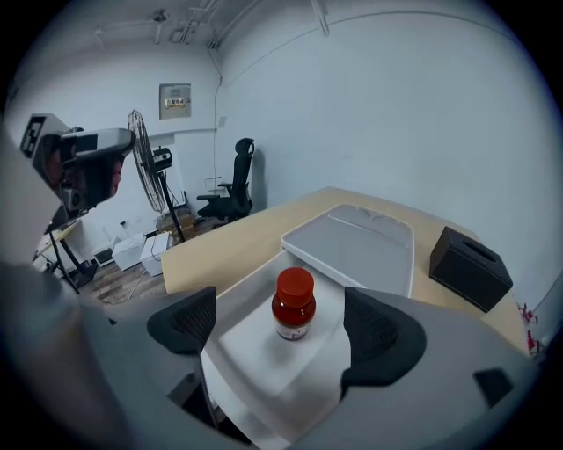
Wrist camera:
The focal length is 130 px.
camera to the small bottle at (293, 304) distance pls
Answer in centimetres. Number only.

9.6

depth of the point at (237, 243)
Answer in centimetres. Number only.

33.9

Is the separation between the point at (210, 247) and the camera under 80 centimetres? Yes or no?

Yes

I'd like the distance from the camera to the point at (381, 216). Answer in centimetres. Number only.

27.8

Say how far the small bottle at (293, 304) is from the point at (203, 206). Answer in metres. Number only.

2.332

